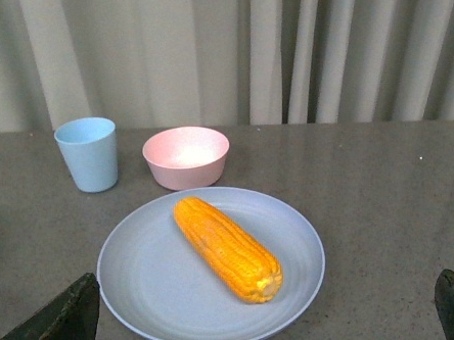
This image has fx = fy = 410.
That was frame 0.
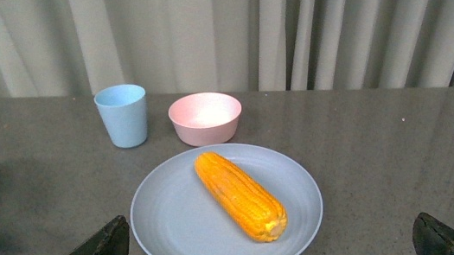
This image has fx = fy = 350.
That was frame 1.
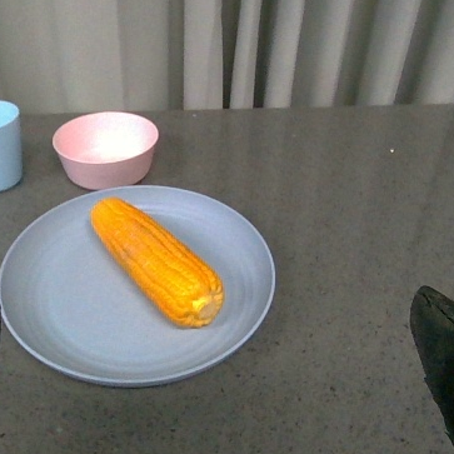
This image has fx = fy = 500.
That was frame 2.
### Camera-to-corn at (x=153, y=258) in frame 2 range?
I'd estimate 39 cm.

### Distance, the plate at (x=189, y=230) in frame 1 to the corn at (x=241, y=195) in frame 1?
7 cm or so.

